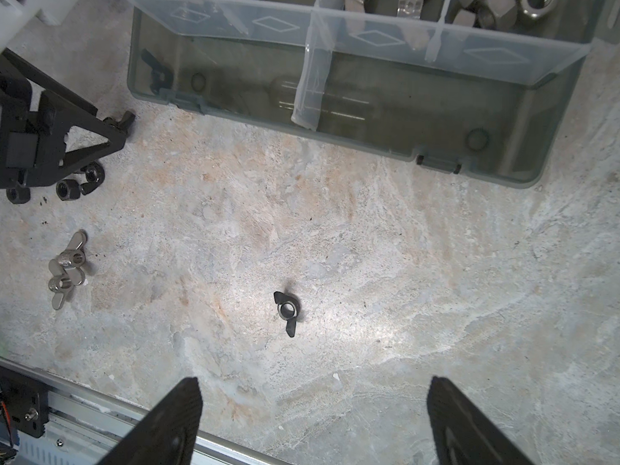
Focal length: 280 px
- compared to the small round black nut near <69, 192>, is the grey organizer box near <432, 91> farther from or closer to the camera?
= closer
- Which sideways direction should the gripper take to stay clear of the grey organizer box near <432, 91>?
= left
- Please indicate whether the gripper jaws are to the right or left of the small round black nut in the image.
= right
